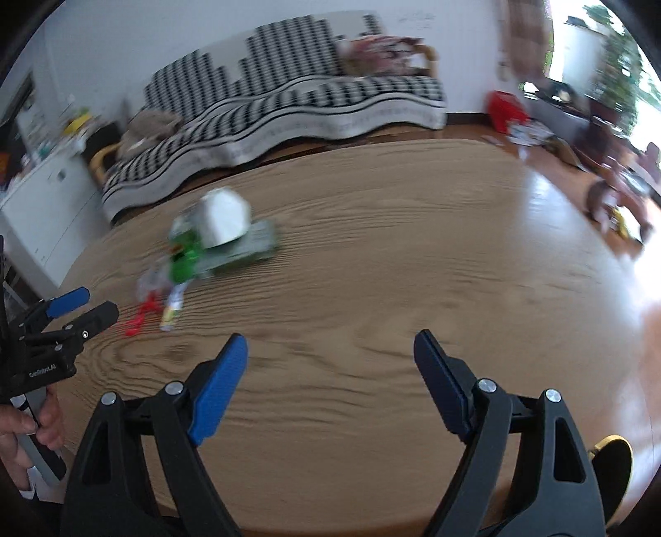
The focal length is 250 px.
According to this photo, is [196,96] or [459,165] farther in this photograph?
[196,96]

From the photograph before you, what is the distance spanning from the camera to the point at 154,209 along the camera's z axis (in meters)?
0.470

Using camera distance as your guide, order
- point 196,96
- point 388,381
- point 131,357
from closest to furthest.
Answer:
point 388,381
point 131,357
point 196,96

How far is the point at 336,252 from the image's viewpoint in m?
0.277

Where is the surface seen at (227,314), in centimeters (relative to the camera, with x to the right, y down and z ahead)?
(-11.0, 4.6, 24.8)

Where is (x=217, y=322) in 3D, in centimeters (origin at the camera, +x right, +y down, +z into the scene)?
(-11.9, 5.4, 24.3)

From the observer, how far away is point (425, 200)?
0.313 m

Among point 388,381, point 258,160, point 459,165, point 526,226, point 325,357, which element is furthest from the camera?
point 258,160

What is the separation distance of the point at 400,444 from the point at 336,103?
0.986 metres

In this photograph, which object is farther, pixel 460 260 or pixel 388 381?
pixel 460 260

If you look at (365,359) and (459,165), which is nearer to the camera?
(365,359)

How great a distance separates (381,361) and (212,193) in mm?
256

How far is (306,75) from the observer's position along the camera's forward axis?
3.479ft

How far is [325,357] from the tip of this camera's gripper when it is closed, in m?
0.082

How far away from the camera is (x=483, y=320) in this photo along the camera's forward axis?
19.4 cm

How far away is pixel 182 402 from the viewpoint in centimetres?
6.3

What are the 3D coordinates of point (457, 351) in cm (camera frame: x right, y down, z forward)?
(10.3, 6.6, 18.3)

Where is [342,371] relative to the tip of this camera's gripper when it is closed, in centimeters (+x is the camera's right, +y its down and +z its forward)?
(0.7, 4.4, 6.3)

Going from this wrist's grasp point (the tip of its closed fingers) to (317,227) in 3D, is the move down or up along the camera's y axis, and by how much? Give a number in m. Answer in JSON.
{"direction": "up", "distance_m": 0.090}

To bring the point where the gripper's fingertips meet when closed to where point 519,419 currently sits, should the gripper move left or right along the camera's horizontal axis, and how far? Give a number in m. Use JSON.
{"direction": "right", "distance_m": 0.060}

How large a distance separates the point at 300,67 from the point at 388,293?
1392 mm

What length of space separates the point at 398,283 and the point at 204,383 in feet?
0.649

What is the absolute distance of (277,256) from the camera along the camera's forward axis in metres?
0.290

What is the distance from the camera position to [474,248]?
0.247 m

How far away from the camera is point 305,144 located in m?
0.884

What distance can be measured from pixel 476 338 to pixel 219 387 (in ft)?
0.645

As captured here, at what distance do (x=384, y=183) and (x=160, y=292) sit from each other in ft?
1.137
